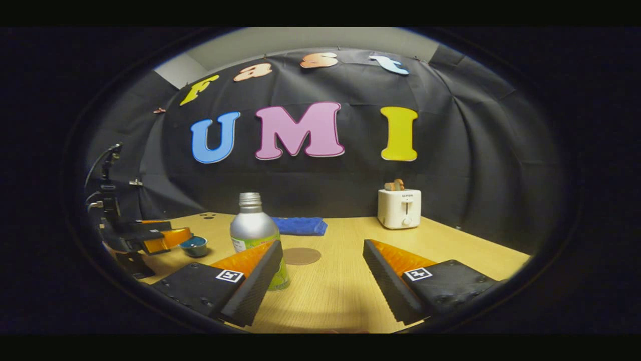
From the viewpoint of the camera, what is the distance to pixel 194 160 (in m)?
0.681

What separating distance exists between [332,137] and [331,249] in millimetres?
467

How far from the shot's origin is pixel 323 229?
51.6cm

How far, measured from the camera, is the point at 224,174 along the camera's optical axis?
702mm

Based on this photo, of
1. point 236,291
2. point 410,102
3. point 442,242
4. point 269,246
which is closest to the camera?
point 236,291

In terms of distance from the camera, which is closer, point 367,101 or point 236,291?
point 236,291

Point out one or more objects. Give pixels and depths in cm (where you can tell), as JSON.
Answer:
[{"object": "teacup", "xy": [195, 246]}, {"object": "bottle", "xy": [252, 227], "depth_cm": 17.3}, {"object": "white toaster", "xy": [403, 208], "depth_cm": 46.4}]

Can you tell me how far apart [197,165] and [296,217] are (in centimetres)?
62.6

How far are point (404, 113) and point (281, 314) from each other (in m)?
0.792

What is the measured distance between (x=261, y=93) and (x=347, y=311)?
88.9 centimetres

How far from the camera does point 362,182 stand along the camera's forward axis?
638mm

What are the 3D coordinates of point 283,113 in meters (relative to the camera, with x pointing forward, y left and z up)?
(0.603, 0.144, 0.395)

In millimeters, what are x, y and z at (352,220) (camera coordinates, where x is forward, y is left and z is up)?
(629, -137, -108)

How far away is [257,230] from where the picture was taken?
17.3 cm

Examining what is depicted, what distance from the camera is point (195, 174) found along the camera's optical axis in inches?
27.46

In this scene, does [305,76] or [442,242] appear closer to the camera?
[442,242]

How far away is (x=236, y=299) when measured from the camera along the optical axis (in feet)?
0.185

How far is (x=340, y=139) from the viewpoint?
0.607 metres
